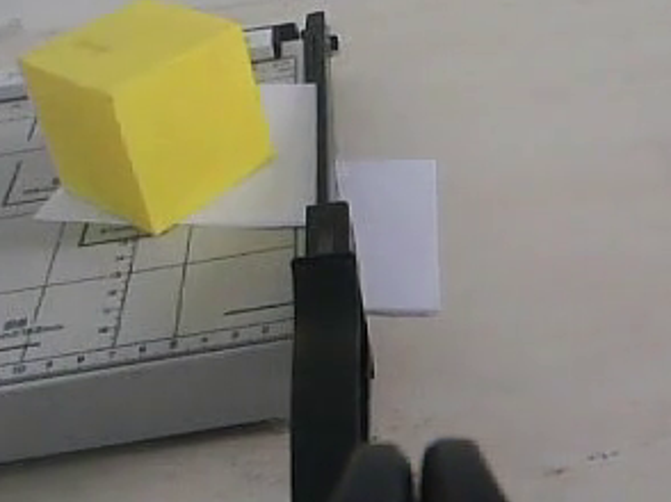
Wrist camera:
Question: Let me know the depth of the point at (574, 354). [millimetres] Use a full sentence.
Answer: From where the picture was taken, the point at (574, 354) is about 382 millimetres away.

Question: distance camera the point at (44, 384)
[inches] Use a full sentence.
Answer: From where the picture was taken, the point at (44, 384) is about 14.5 inches away.

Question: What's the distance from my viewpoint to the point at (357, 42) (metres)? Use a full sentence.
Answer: In this image, the depth of the point at (357, 42) is roughly 0.601 metres.

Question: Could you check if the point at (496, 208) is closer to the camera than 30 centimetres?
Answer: nope

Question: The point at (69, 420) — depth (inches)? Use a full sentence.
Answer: The point at (69, 420) lies at roughly 14.8 inches from the camera.

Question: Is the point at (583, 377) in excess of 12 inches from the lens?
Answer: yep

